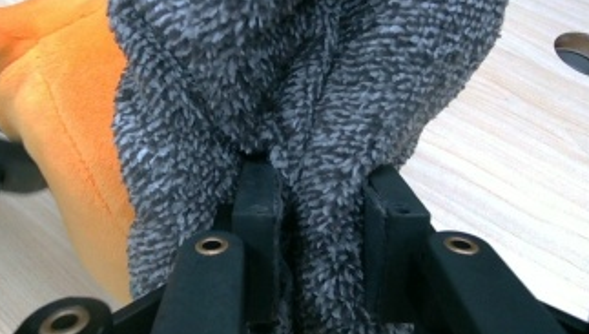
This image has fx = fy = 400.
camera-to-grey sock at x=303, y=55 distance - 3 in.
